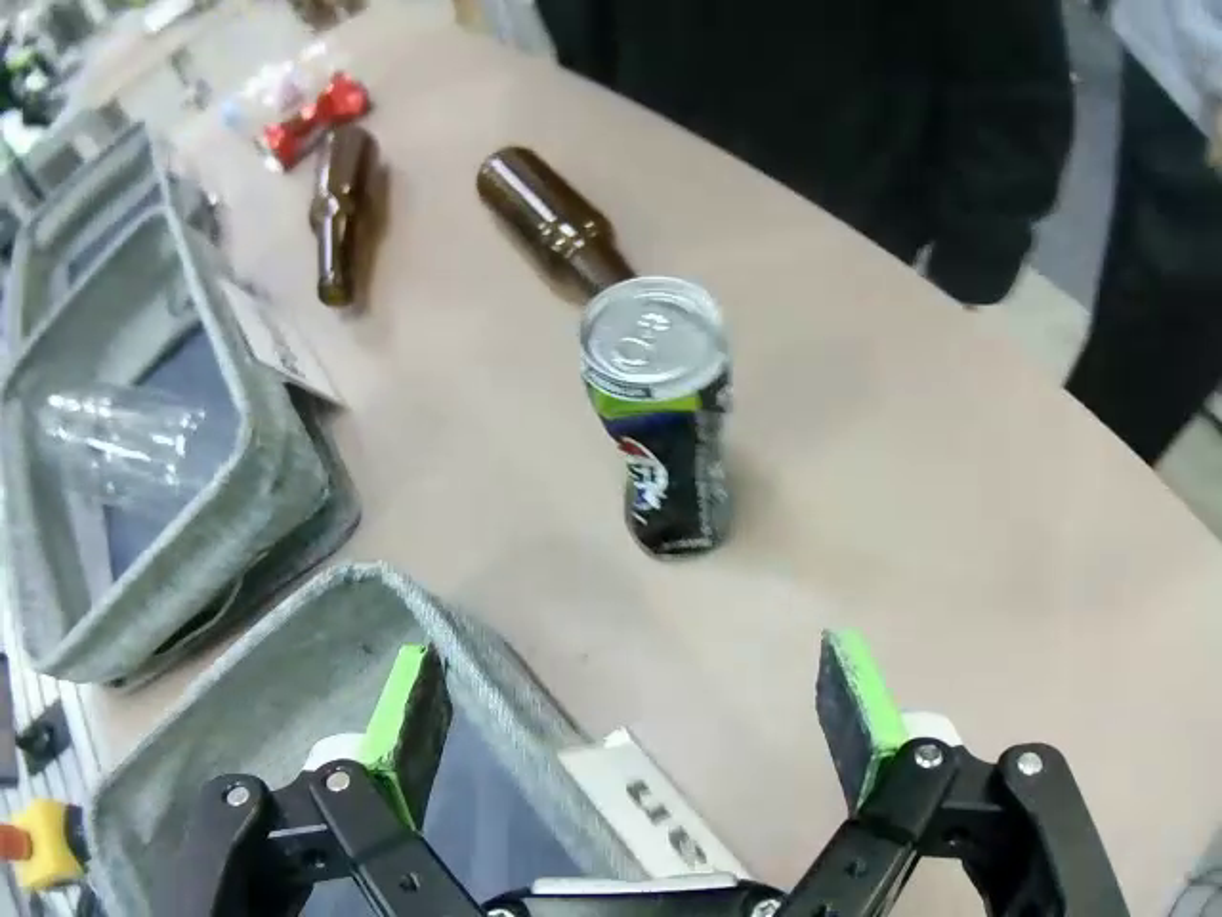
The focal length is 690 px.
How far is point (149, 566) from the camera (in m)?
0.29
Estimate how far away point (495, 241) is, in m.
0.48
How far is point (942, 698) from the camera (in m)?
0.28
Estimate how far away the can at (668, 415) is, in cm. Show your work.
Real span ~ 4.7 cm
Edge pixels: (603, 419), (726, 412)
Span in the image = sqrt((726 - 603)**2 + (419 - 412)**2) = 123 px
Depth = focal length * real span / span in the image = 690 * 4.7 / 123 = 26.4 cm
